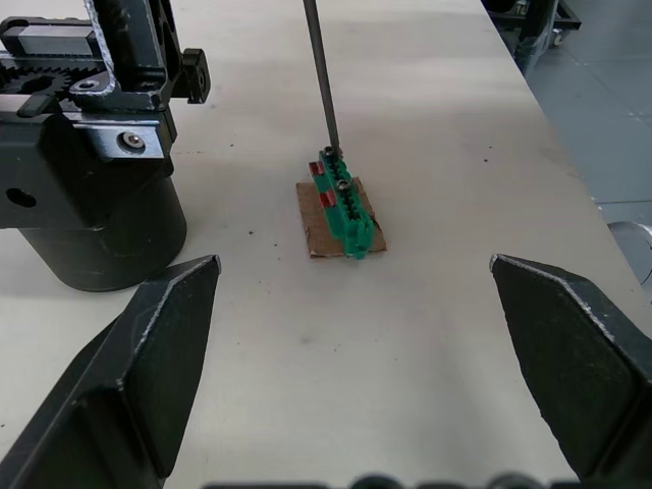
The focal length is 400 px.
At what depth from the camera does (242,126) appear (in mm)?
196

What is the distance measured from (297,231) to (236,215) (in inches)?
1.01

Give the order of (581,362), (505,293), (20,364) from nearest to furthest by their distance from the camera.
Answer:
(581,362) < (505,293) < (20,364)

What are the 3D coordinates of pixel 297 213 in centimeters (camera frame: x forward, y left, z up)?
(15.8, 1.1, 1.2)

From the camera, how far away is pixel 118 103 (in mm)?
90

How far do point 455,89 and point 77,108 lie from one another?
192mm

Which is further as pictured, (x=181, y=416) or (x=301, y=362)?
(x=301, y=362)

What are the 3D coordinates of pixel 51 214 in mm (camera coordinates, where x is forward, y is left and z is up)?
(93, 64, 7)

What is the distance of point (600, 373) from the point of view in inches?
2.54

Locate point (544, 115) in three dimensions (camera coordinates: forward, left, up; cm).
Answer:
(20.5, -11.3, 6.6)

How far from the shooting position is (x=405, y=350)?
12.0cm

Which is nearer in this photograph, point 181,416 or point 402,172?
point 181,416

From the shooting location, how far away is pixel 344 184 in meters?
0.141

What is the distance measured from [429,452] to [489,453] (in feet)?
0.050

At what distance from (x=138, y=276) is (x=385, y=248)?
8.4cm

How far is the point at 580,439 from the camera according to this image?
0.069m

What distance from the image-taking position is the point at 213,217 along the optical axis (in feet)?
0.514

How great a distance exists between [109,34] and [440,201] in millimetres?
124

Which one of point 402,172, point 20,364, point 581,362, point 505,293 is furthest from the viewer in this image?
point 402,172

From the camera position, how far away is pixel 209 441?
0.103m

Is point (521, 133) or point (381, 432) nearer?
point (381, 432)

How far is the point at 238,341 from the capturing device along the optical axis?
122 mm

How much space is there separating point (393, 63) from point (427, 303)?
0.169 meters
